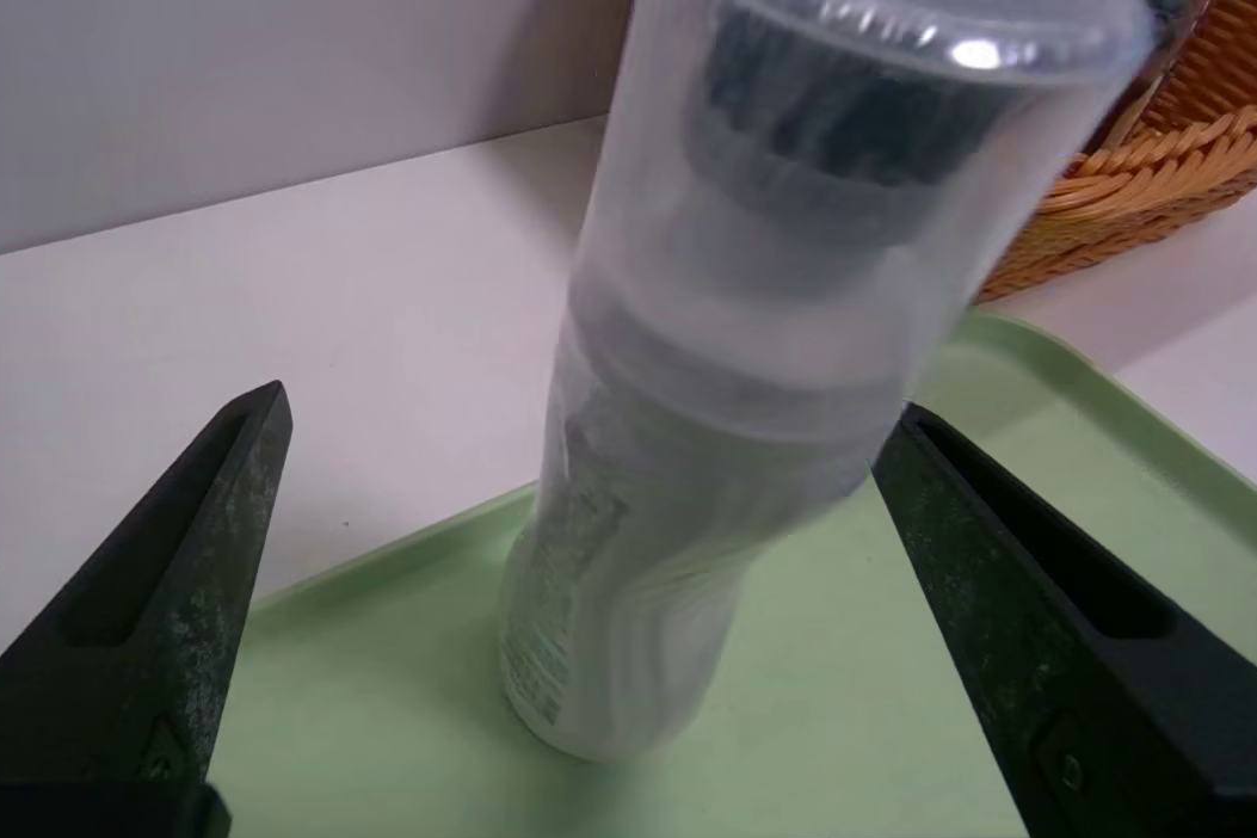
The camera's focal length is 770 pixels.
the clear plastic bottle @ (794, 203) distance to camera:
6.4 cm
